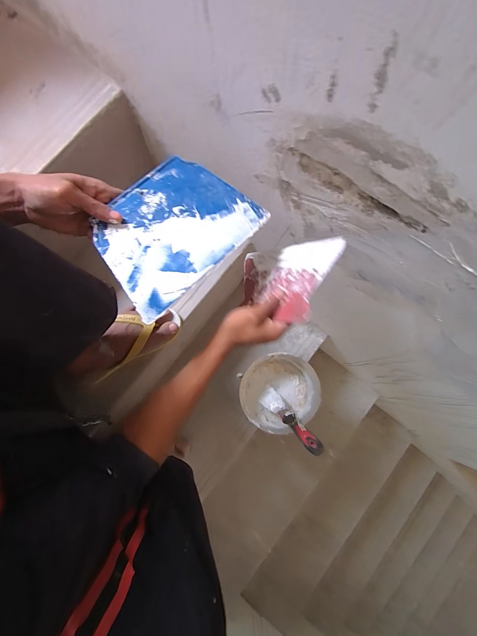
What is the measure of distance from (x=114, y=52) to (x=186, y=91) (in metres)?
0.144

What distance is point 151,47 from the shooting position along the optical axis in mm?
331

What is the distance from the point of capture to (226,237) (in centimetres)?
35.7

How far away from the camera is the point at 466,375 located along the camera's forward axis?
444 millimetres

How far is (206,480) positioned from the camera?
622 millimetres

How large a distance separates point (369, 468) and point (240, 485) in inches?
18.35

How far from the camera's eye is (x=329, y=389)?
86.8 cm

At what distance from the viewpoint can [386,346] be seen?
57.0 centimetres

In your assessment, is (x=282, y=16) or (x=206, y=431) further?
(x=206, y=431)

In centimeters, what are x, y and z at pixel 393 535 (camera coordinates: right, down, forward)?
(69.7, 98.5, 115.5)

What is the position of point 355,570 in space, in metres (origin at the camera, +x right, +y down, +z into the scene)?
(0.498, 1.084, 1.086)

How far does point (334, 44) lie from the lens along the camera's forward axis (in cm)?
20.7

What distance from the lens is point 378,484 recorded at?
0.900 metres

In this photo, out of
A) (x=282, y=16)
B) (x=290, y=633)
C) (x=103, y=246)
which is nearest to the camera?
(x=282, y=16)

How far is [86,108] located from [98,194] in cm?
23.6

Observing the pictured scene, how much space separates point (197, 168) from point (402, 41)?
9.89 inches

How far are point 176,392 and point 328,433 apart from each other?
0.632 m

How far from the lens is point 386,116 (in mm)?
222

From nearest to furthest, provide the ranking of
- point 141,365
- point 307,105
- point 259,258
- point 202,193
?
point 307,105 < point 202,193 < point 259,258 < point 141,365

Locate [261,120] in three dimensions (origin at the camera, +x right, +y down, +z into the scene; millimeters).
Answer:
(25, -221, 309)

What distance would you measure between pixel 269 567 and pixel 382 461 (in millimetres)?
540

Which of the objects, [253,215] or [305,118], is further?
[253,215]

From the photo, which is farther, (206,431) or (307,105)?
(206,431)
